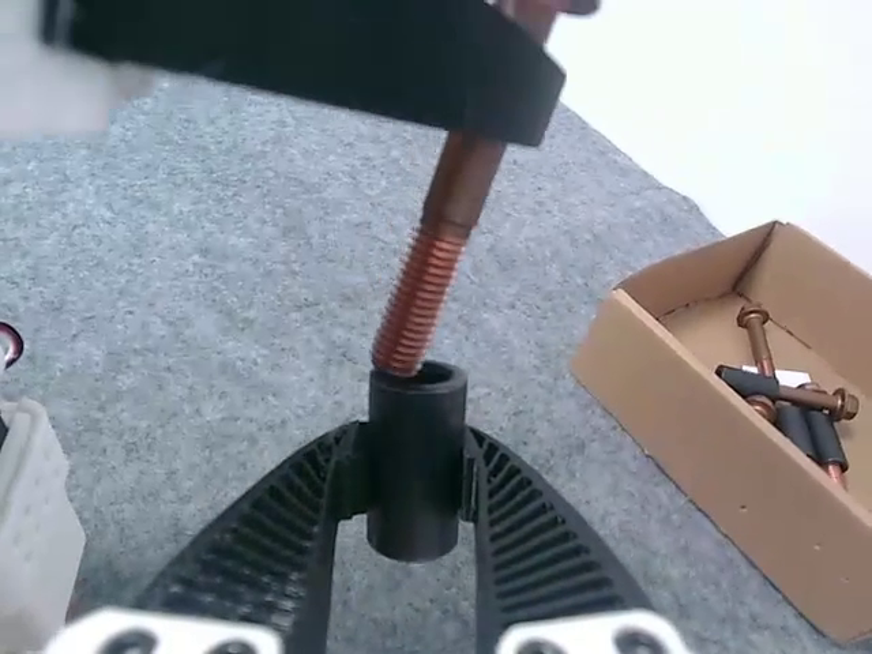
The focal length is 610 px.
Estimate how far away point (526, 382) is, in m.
0.353
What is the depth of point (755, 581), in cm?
30.0
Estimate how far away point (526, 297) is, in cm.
40.3
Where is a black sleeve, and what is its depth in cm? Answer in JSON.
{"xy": [417, 457], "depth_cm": 12.2}
